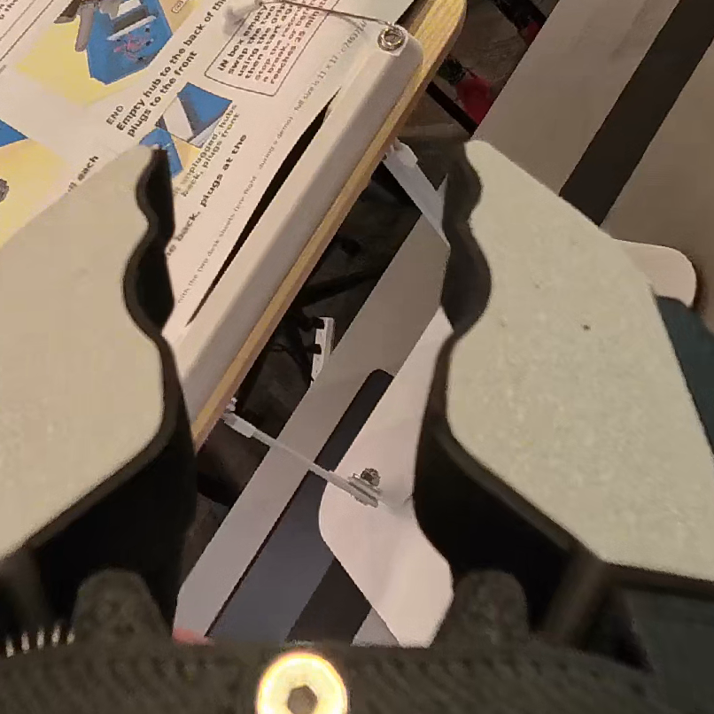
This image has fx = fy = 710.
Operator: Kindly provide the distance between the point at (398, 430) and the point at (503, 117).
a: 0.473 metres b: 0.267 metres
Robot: b
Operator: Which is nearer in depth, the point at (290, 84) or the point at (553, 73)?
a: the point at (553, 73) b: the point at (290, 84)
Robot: b
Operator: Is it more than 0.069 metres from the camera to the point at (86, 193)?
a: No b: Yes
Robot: b
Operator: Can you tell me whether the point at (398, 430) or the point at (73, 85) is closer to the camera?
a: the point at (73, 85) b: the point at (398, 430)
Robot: a
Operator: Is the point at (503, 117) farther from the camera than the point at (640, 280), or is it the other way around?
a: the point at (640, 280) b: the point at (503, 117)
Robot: b
